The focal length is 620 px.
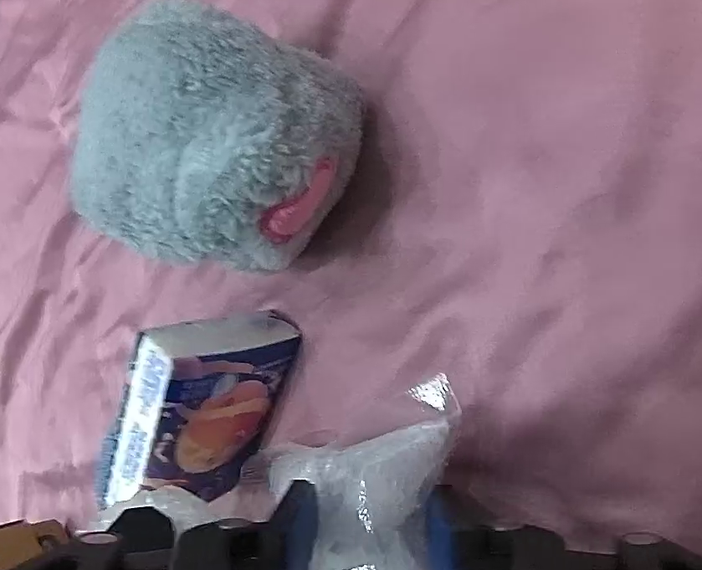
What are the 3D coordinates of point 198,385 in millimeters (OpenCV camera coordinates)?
(-42, 27, 165)

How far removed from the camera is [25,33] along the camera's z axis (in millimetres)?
376

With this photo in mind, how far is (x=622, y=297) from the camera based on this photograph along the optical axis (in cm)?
12.9

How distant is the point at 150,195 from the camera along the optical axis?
0.150 m

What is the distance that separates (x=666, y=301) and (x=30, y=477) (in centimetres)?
38.2

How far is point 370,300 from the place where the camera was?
6.85 inches

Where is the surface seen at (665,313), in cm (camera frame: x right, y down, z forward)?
(6.8, 0.5, 12.3)

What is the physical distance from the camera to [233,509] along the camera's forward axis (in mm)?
195

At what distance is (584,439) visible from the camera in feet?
0.431

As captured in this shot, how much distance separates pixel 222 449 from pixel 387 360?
0.197 ft

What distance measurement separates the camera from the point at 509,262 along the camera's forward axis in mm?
146

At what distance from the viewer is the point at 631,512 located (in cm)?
12.3

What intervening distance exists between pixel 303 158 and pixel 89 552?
93mm

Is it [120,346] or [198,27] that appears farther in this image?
[120,346]

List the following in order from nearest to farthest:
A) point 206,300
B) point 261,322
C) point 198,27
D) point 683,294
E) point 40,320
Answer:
point 683,294 → point 198,27 → point 261,322 → point 206,300 → point 40,320

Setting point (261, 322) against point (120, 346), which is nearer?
point (261, 322)

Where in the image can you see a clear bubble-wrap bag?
(380, 547)

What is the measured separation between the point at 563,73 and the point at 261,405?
12.8cm
